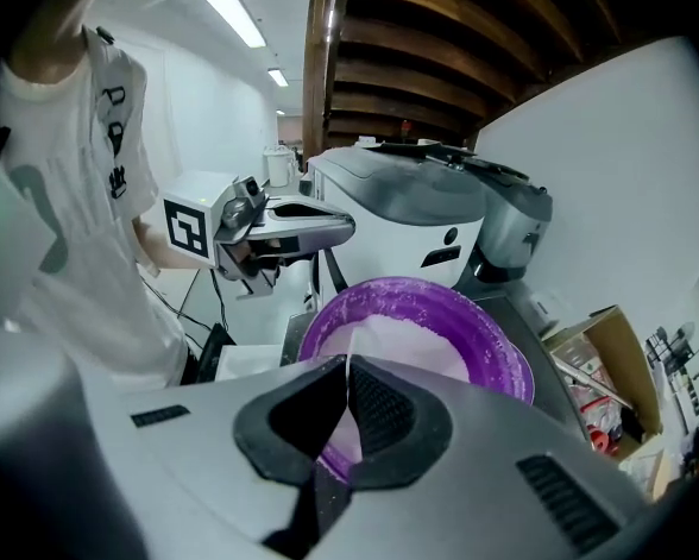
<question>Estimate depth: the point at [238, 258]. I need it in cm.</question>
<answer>16.0 cm</answer>
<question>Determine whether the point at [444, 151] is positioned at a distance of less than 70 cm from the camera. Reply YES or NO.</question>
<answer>YES</answer>
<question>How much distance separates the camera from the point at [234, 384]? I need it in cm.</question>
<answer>6.4 cm</answer>
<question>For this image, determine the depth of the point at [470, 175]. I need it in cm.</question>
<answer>34.8 cm</answer>
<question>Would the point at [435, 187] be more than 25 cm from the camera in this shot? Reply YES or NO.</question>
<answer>YES</answer>
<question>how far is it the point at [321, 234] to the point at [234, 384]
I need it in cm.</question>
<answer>13.4 cm</answer>
